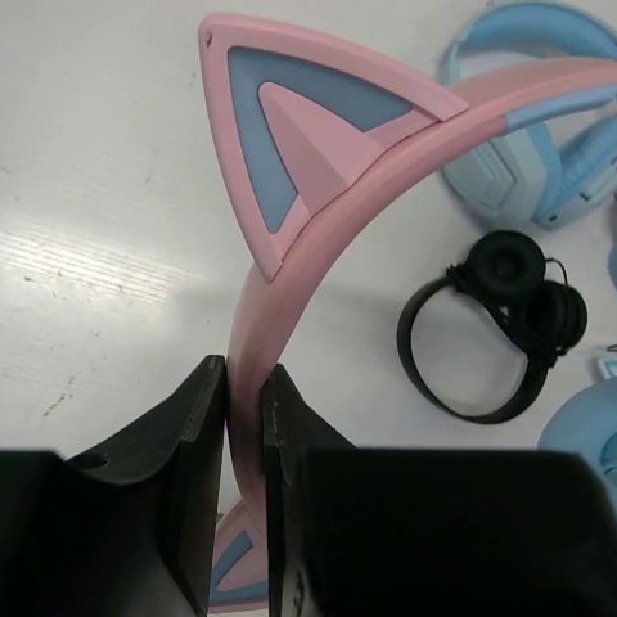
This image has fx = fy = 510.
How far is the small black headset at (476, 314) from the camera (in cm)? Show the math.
True size ~ 14.3 cm
Opposite edges: (440, 278), (544, 382)
Size in pixels = sqrt((544 - 440)**2 + (382 - 278)**2) = 147 px
Distance from the camera = focal length * true size / size in pixels = 510 * 14.3 / 147 = 49.6 cm
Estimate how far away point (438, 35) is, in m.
0.500
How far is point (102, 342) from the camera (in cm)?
42.9
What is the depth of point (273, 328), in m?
0.122
